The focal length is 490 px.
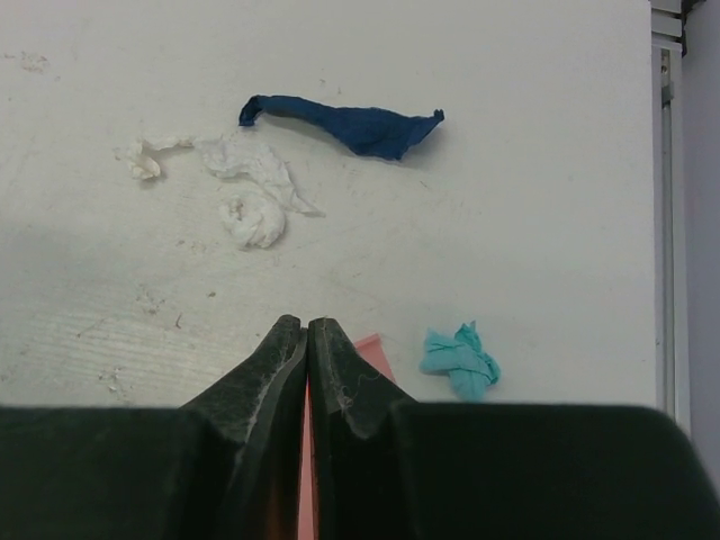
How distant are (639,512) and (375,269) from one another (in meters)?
0.32

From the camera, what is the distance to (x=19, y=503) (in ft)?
0.09

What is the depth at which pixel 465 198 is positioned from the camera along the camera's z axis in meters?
0.38

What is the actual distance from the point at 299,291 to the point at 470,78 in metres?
0.23

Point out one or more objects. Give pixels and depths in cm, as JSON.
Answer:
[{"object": "dark blue twist", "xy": [349, 124], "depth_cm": 37.4}, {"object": "light blue scrap", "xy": [459, 362], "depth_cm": 31.9}]

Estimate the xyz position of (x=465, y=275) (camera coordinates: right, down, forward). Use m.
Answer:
(0.074, 0.003, 0.357)

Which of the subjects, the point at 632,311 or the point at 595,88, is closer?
the point at 632,311

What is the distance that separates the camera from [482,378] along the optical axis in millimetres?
317

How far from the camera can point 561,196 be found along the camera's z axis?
0.39 metres

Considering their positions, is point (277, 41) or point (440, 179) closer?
point (440, 179)

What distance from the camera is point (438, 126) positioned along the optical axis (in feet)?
1.30

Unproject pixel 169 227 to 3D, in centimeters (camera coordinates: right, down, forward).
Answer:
(-13.7, -3.0, 34.0)

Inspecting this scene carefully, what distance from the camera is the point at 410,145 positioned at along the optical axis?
369mm

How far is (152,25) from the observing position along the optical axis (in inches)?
15.61

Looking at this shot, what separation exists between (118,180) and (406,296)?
22.8 cm

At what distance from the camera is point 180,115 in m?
0.37

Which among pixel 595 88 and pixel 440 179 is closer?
pixel 440 179
